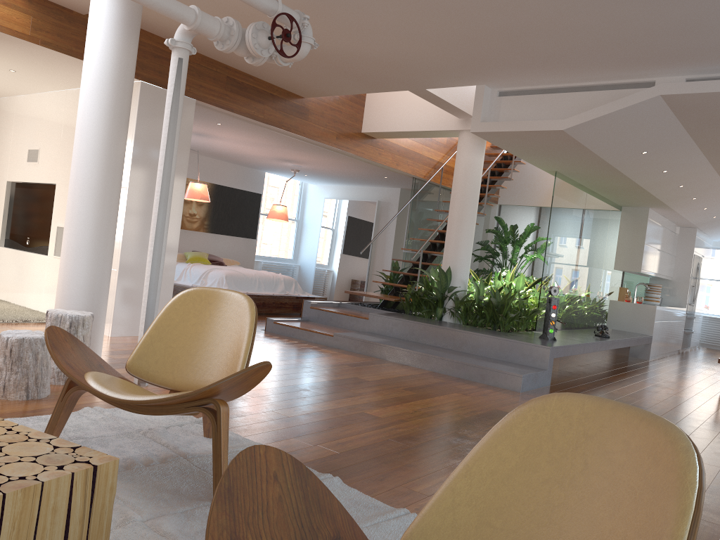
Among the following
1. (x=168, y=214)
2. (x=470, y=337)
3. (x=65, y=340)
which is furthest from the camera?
(x=470, y=337)

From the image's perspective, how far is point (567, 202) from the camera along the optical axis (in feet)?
25.2

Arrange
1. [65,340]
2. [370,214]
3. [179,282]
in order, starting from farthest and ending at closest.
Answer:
[370,214] > [179,282] > [65,340]

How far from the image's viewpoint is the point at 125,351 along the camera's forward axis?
4.95 metres

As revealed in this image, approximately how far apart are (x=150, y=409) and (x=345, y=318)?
193 inches

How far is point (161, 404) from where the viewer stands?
231 centimetres

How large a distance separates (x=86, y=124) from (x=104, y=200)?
1.68 ft

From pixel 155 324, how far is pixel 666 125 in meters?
4.85

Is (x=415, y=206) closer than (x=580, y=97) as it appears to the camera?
No

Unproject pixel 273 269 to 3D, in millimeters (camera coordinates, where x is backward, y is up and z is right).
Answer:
(-12172, 7, -1695)

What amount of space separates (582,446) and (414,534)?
39 centimetres

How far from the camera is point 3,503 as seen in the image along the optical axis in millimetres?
999

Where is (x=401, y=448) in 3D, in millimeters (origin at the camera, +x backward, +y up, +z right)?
(-3265, -937, 215)

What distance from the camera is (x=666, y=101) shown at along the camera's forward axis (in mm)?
5021

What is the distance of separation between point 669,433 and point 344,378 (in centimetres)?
392

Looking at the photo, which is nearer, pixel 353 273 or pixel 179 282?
pixel 179 282

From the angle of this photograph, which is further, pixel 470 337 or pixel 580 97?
pixel 470 337

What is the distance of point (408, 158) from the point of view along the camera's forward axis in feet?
29.4

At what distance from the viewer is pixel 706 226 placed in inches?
437

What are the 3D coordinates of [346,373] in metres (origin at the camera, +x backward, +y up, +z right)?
(-5.21, -0.86, -0.11)

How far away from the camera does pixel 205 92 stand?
6.03m

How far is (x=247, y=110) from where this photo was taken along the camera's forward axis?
6.47 meters

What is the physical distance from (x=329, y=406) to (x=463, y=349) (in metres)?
2.62
